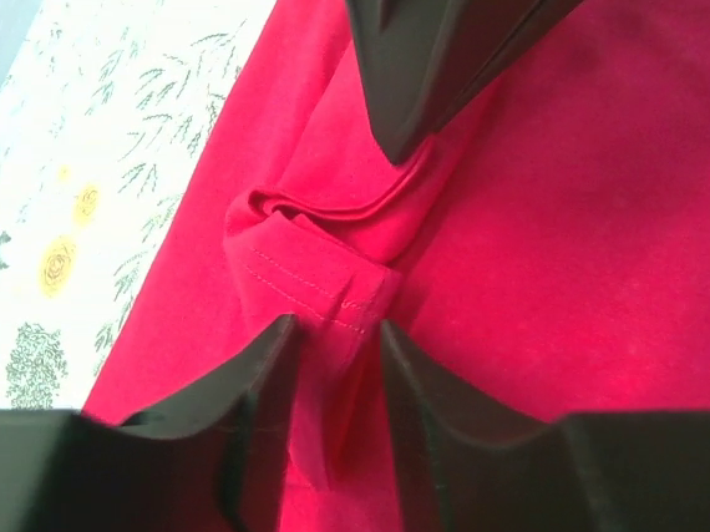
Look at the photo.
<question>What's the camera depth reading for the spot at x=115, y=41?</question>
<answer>Roughly 0.296 m</answer>
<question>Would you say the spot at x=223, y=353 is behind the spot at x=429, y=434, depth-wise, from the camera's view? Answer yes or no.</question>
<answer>Yes</answer>
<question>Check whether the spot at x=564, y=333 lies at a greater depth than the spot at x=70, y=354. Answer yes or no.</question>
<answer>No</answer>
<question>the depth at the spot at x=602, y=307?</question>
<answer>Roughly 0.137 m</answer>
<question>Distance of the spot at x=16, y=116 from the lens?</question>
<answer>Roughly 0.342 m</answer>
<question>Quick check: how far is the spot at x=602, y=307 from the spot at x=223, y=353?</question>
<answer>Roughly 0.136 m</answer>
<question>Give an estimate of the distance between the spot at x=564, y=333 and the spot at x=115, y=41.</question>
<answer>Roughly 0.304 m</answer>
